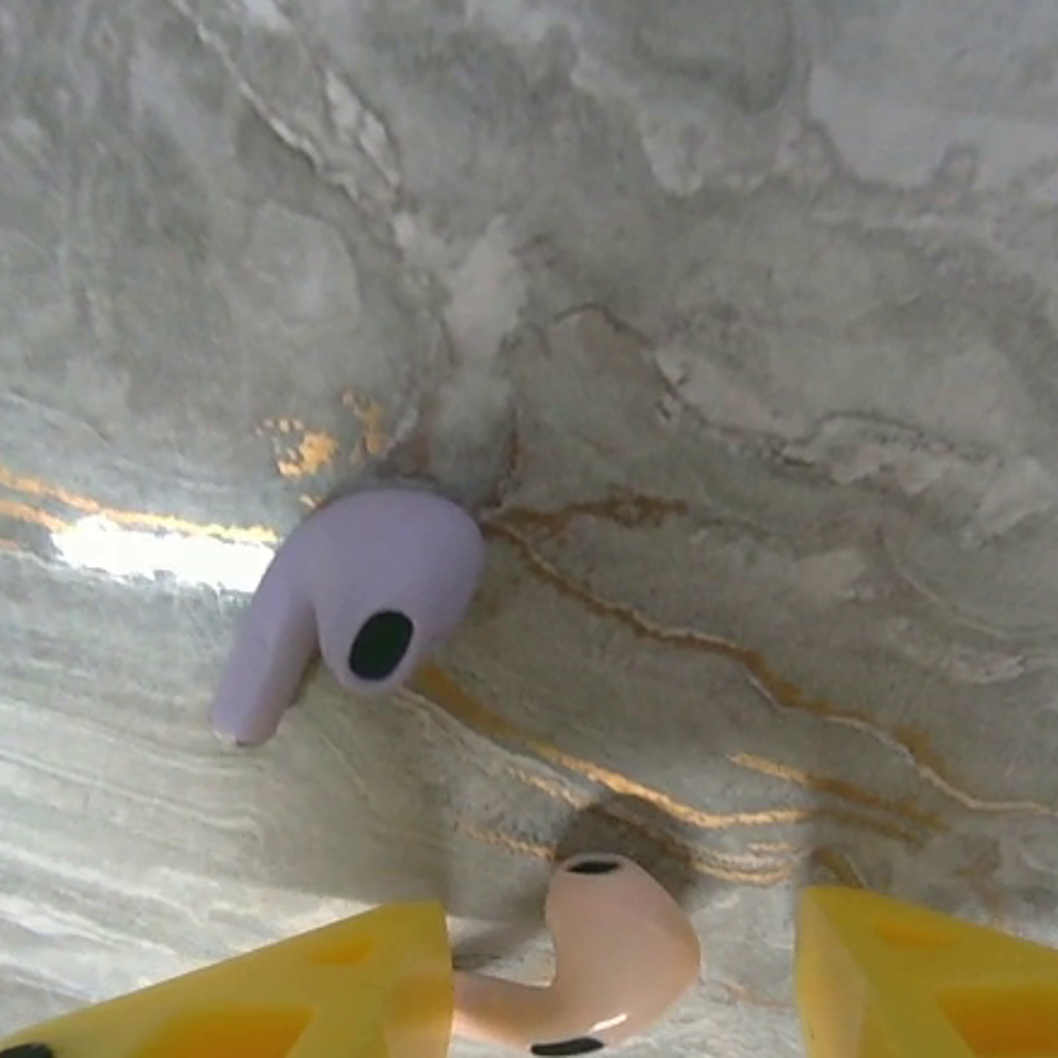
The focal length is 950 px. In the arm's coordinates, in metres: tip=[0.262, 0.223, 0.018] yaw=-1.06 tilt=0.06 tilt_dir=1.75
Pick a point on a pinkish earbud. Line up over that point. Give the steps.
Pinkish earbud: pixel (626, 948)
Where the gripper would land: (623, 936)
Offset right in the image ≈ 0.001 m
Offset up in the image ≈ 0.003 m
Image right, in the arm's axes = (cos(yaw), sin(yaw)) = (cos(-1.06), sin(-1.06)) = (0.489, -0.872)
Image up, in the arm's axes = (-sin(yaw), cos(yaw)) = (0.872, 0.489)
Move = offset right · image right + offset up · image up = 0.001 · (0.489, -0.872) + 0.003 · (0.872, 0.489) = (0.003, 0.001) m
Goal = tip + move = (0.262, 0.223) + (0.003, 0.001) = (0.265, 0.224) m
Length of the move = √(0.003² + 0.001²) = 0.003 m
Already lined up (within 0.02 m)? 0.003 < 0.02, so yes
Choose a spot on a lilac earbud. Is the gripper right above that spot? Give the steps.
Lilac earbud: pixel (370, 585)
Where the gripper would land: (623, 936)
Offset right in the image ≈ -0.017 m
Offset up in the image ≈ 0.044 m
Image right, in the arm's axes = (cos(yaw), sin(yaw)) = (cos(-1.06), sin(-1.06)) = (0.489, -0.872)
Image up, in the arm's axes = (-sin(yaw), cos(yaw)) = (0.872, 0.489)
Move = offset right · image right + offset up · image up = -0.017 · (0.489, -0.872) + 0.044 · (0.872, 0.489) = (0.030, 0.036) m
Goal = tip + move = (0.262, 0.223) + (0.030, 0.036) = (0.292, 0.259) m
Length of the move = √(0.030² + 0.036²) = 0.047 m
Lined up (within 0.02 m)? 0.047 ≥ 0.02, so no
